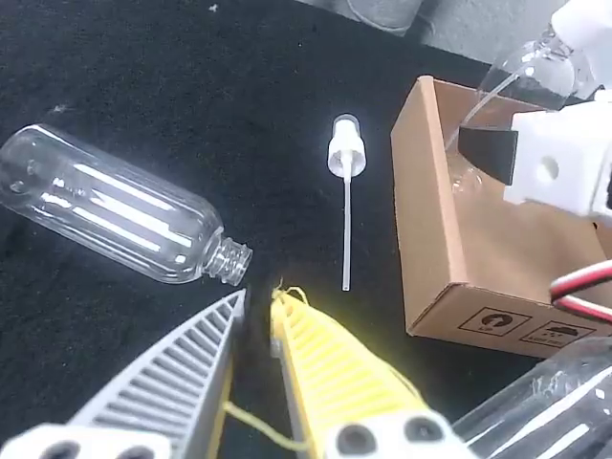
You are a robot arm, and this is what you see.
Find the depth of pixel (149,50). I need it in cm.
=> approx. 30.5 centimeters
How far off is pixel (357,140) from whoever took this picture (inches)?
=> approx. 10.8 inches
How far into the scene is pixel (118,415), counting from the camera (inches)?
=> approx. 3.2 inches
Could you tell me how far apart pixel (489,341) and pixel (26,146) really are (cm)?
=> approx. 23.9 centimeters
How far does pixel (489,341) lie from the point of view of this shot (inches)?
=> approx. 8.6 inches
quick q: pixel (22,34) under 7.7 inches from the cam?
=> no
